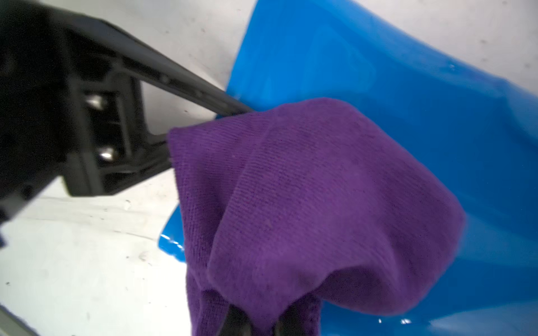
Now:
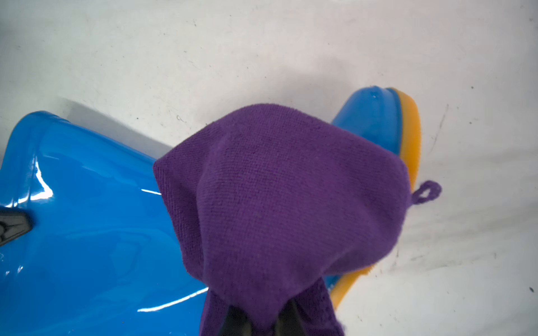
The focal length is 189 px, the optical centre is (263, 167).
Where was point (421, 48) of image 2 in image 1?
out of view
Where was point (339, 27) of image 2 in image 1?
out of view
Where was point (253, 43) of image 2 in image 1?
out of view
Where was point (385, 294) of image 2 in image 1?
out of view
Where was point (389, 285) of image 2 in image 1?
out of view
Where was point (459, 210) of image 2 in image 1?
out of view
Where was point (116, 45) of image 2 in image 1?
out of view
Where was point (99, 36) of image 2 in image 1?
out of view
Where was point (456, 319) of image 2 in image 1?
out of view
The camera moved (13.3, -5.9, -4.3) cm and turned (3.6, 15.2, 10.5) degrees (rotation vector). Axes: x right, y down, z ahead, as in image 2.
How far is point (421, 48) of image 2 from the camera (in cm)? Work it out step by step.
Match in image 1: out of view, so can't triangulate
Estimated depth ≈ 21.1 cm
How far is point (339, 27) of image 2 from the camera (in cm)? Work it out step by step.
Match in image 1: out of view, so can't triangulate
Estimated depth ≈ 20.2 cm
